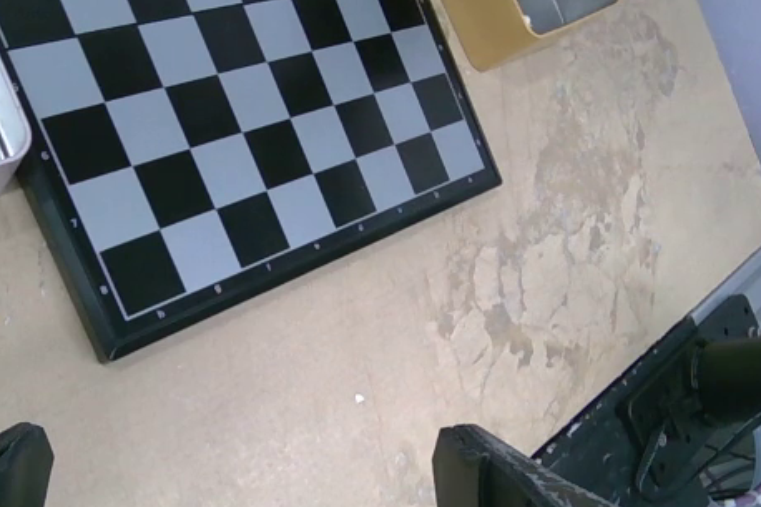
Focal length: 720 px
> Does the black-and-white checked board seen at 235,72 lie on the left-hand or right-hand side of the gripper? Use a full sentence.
To center on the black-and-white checked board seen at 235,72, the arm must translate left.
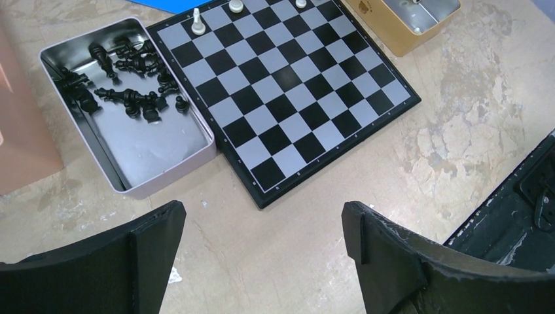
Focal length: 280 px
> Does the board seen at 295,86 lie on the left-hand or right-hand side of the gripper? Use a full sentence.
To center on the board seen at 295,86, the arm must translate right.
